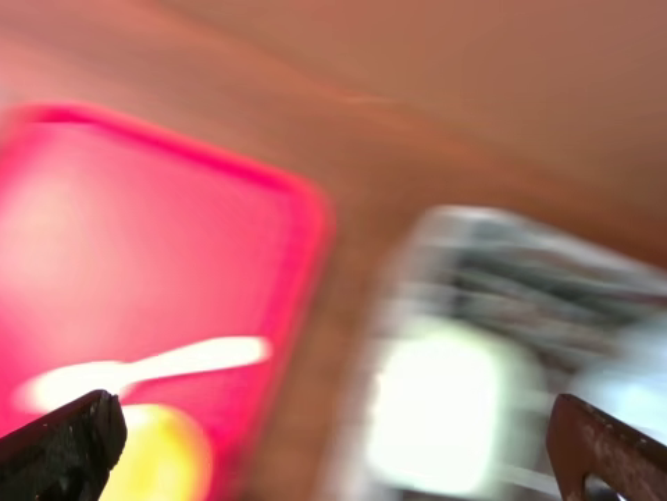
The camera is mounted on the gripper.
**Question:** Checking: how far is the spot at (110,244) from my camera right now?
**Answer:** 15.7 in, roughly.

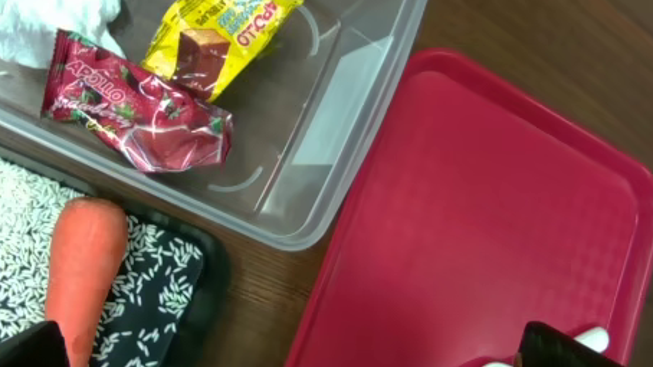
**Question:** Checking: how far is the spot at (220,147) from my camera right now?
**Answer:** 10.2 in, roughly.

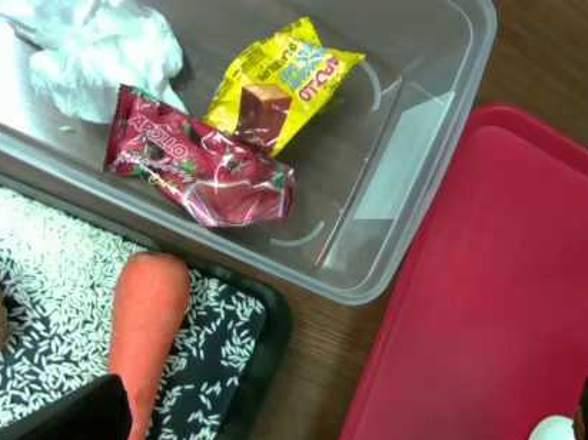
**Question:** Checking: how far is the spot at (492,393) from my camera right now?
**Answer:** 13.1 in, roughly.

